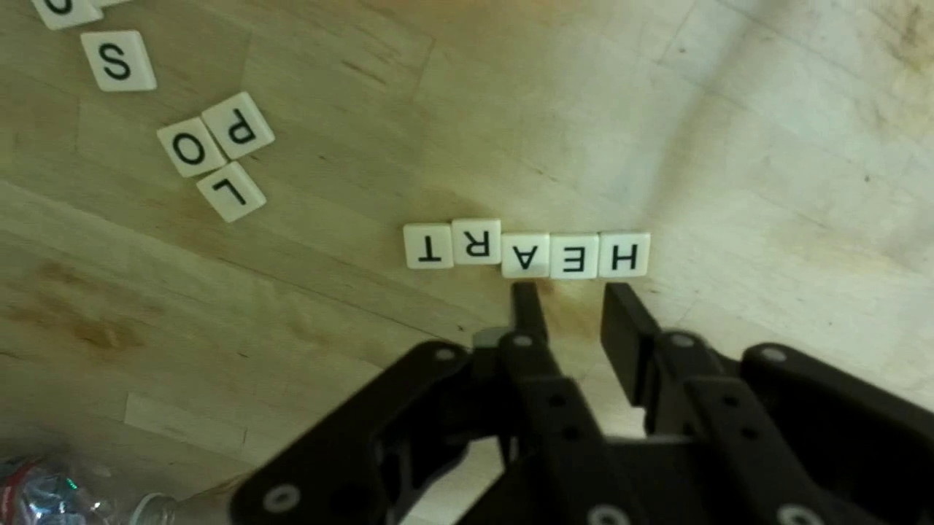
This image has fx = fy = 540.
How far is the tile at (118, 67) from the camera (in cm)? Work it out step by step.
Physical size ≈ 1.9 cm
Edge pixels: (117, 31), (120, 91)
Size in pixels = sqrt((120 - 117)^2 + (91 - 31)^2) = 60 px
Distance = focal length * physical size / size in pixels = 540 * 1.9 / 60 = 17.1 cm
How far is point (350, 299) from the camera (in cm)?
22.8
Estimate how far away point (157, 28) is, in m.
0.177
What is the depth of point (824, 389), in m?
0.107
